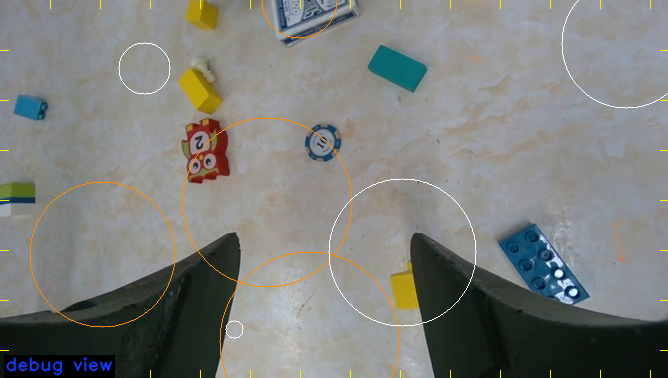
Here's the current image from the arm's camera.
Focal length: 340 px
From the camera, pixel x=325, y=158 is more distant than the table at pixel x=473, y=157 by 5 cm.
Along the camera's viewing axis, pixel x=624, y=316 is 25 cm out.
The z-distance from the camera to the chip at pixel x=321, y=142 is 36 cm.
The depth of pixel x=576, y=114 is 27 cm.
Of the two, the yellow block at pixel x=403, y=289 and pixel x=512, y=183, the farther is pixel x=512, y=183.
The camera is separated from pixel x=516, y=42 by 29 cm.
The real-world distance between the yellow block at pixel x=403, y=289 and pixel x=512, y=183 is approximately 13 cm.
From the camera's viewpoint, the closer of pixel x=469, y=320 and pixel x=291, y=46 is pixel x=469, y=320.
